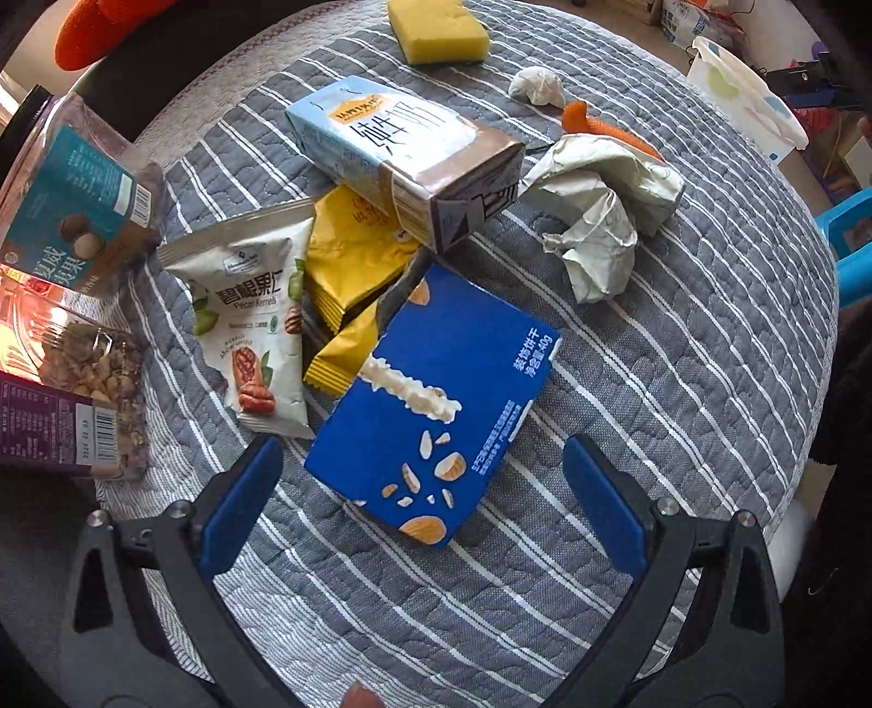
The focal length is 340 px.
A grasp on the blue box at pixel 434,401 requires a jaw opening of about 5.6 centimetres.
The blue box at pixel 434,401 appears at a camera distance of 11.1 centimetres.
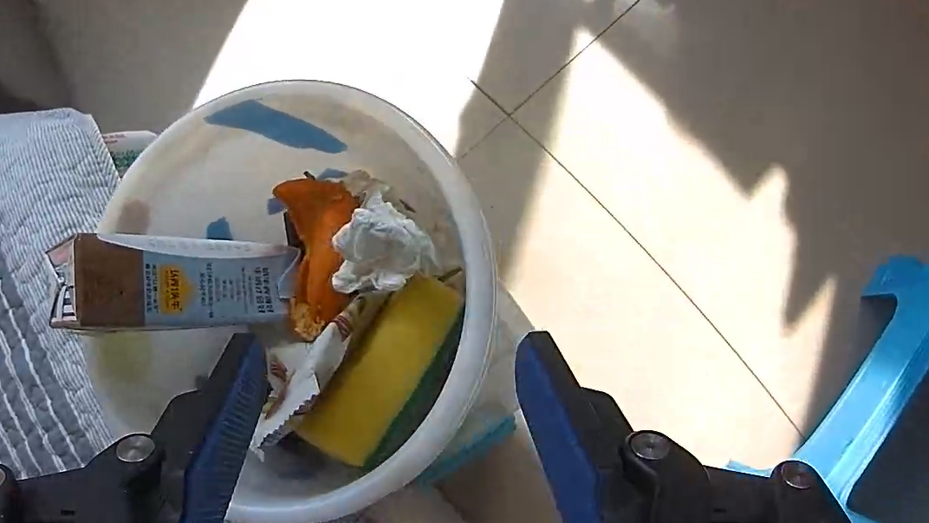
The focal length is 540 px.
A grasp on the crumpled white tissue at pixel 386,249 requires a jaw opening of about 4.2 centimetres.
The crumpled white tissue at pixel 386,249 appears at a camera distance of 22.4 centimetres.
